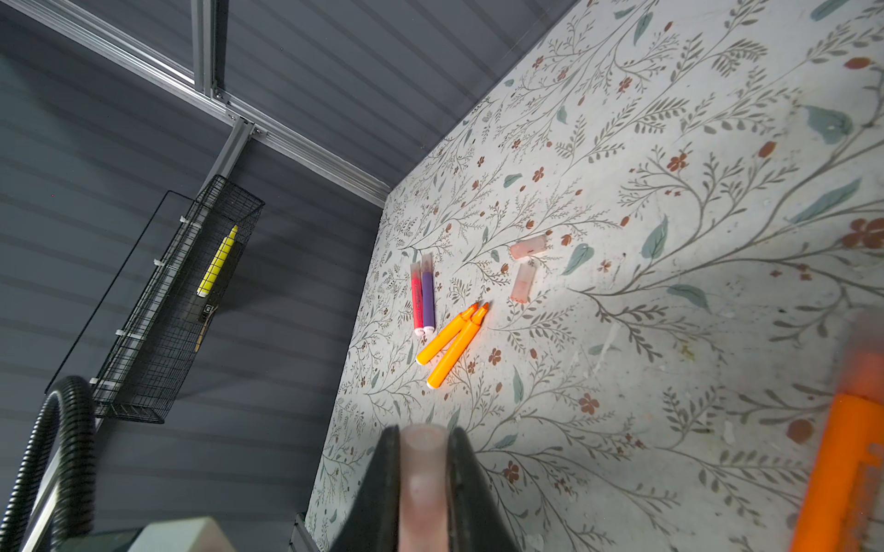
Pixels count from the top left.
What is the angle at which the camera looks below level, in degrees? 30 degrees
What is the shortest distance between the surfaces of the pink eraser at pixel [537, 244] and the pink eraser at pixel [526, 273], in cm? 1.3 centimetres
